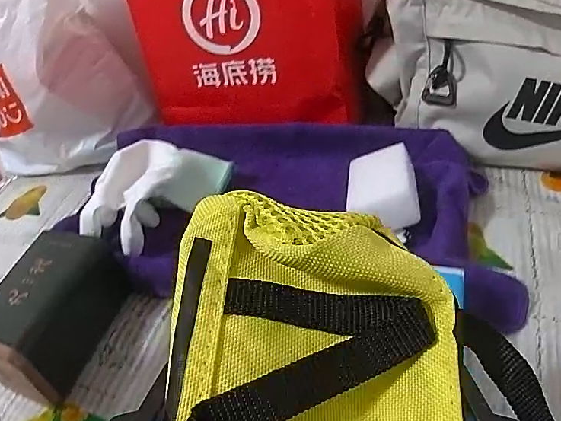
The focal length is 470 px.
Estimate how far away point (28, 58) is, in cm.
39.7
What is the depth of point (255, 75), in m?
0.452
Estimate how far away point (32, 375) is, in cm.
26.0
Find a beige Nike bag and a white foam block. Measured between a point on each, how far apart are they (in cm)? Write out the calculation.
Beige Nike bag: pixel (536, 76), depth ≈ 36.7 cm
White foam block: pixel (380, 179), depth ≈ 35.5 cm
Gap in the image plane ≈ 18.0 cm
Depth gap = 36.7 − 35.5 = 1.2 cm
Straight-line distance = √(gap in the image plane² + depth gap²) = √(18.0² + 1.2²) = 18.0 cm
